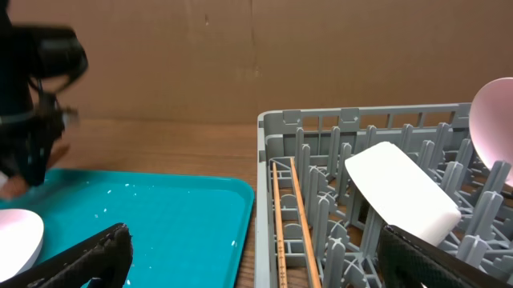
Lateral offset direction of the chopstick at column 309, row 247 relative to the TCP: left or right? Answer in a sentence.
Relative to the gripper, the chopstick at column 309, row 247 is on the right.

what's the forward distance to the chopstick at column 309, row 247 from the fingertips along the tool axis
Answer in a sentence.
In the pointing direction, the distance still to close between the jaws and the chopstick at column 309, row 247 is 4.8 in.

Up or down in the image to point at the chopstick at column 309, row 247? Answer in a sentence.
To line up on the chopstick at column 309, row 247, the camera view shows the gripper should go down.

